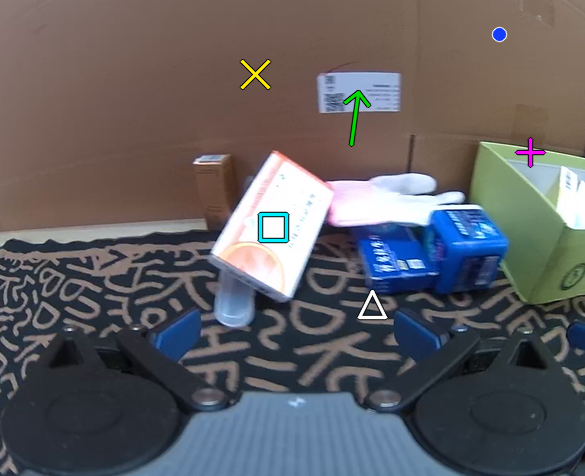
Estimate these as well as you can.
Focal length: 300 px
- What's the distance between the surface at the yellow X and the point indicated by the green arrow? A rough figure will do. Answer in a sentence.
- That's roughly 10 centimetres.
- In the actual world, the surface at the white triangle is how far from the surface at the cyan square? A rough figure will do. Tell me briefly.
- Roughly 10 centimetres in a straight line.
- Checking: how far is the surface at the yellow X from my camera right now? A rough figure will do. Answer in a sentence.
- That's 25 centimetres.
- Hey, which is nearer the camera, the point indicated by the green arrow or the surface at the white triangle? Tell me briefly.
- The surface at the white triangle.
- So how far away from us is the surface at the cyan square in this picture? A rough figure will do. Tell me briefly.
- 24 centimetres or so.
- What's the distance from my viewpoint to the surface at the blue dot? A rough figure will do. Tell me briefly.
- 21 centimetres or so.
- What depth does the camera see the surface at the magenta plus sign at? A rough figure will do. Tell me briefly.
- 27 centimetres, roughly.
